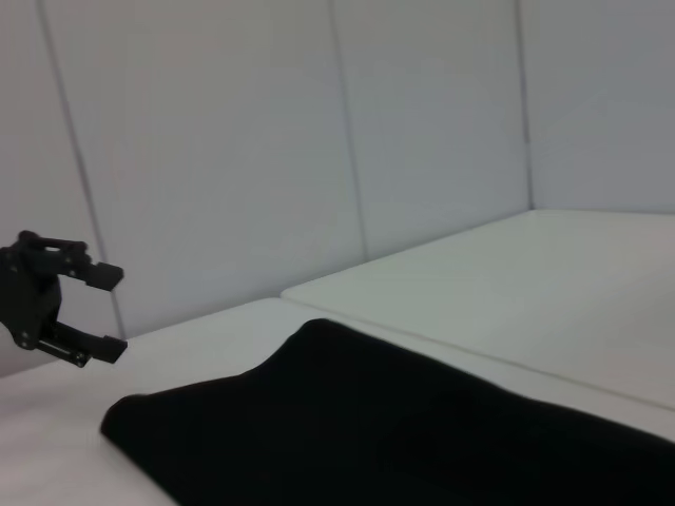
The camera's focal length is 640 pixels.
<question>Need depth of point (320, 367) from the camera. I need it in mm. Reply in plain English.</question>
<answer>Looking through the camera, point (320, 367) is about 593 millimetres away.</answer>
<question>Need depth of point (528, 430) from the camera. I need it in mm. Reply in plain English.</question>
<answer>Looking through the camera, point (528, 430) is about 443 millimetres away.</answer>
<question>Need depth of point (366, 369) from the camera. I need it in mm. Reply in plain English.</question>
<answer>Looking through the camera, point (366, 369) is about 580 millimetres away.</answer>
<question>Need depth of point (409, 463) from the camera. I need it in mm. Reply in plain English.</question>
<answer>Looking through the camera, point (409, 463) is about 420 millimetres away.</answer>
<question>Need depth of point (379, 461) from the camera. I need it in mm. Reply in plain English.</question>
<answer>Looking through the camera, point (379, 461) is about 427 millimetres away.</answer>
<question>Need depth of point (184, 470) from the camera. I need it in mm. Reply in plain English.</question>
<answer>Looking through the camera, point (184, 470) is about 445 millimetres away.</answer>
